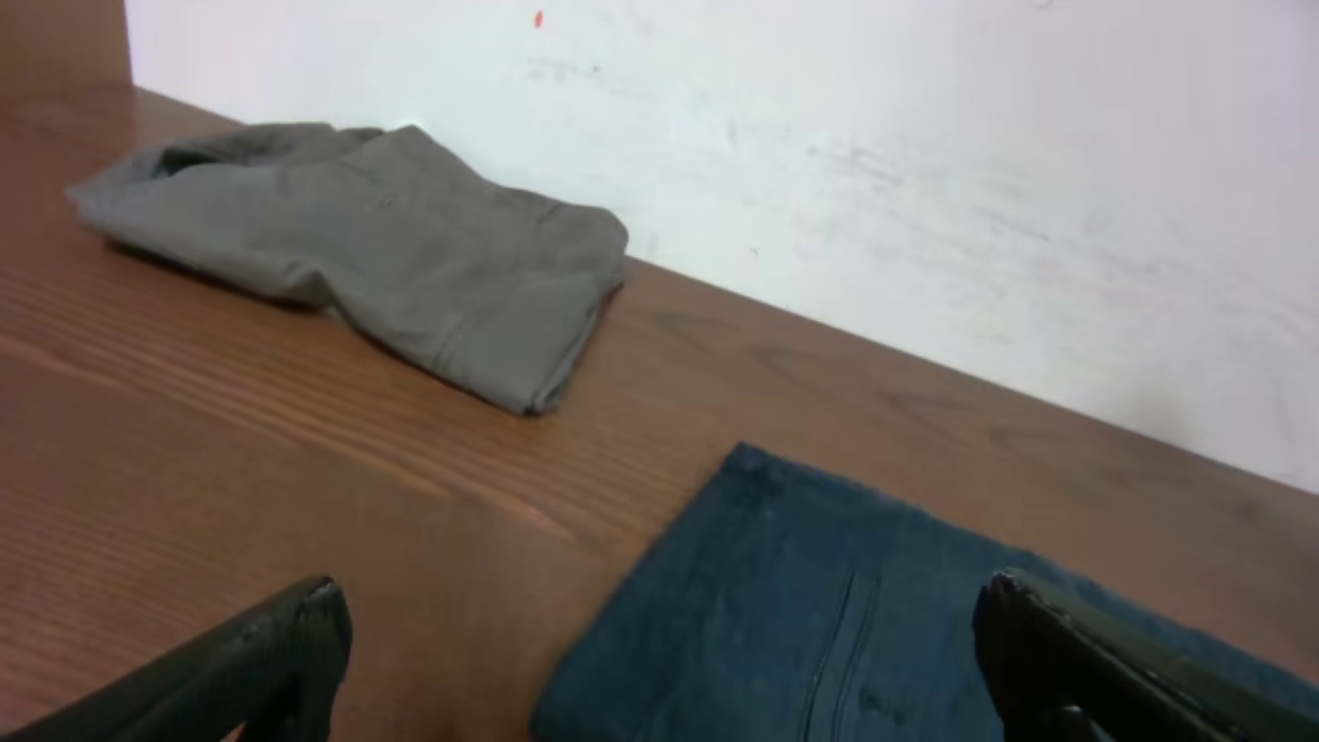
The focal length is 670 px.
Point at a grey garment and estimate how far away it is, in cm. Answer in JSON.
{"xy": [392, 246], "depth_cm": 42.8}
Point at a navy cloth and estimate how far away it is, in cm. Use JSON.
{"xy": [887, 617], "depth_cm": 33.2}
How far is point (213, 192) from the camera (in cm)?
39.7
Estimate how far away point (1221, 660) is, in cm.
38.9
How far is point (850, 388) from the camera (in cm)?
53.2
